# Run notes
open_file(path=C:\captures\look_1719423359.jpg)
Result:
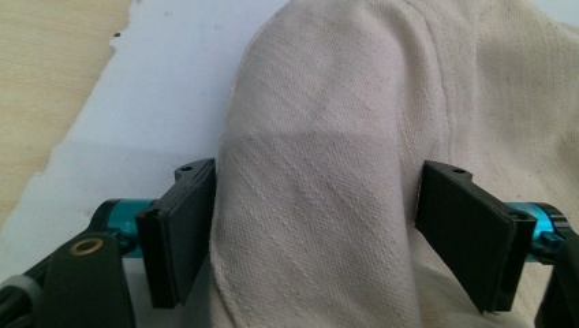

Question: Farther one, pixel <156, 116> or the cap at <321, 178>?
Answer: Pixel <156, 116>.

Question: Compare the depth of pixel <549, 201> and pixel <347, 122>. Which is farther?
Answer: Pixel <549, 201>.

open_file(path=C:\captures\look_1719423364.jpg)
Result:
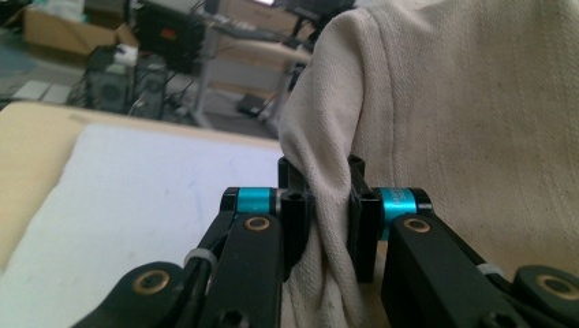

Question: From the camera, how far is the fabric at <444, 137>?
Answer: 12.9 centimeters.

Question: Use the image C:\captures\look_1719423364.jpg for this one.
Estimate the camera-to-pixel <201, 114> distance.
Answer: 190.0 centimeters.

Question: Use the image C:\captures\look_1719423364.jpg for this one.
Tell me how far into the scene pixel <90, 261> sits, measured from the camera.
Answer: 22.6 centimeters.

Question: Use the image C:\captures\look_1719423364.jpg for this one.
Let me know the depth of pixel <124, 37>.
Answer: 219.1 centimeters.

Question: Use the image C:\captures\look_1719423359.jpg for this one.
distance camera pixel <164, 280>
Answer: 6.6 centimeters.

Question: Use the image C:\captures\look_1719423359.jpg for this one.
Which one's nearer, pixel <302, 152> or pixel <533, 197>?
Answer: Pixel <302, 152>.

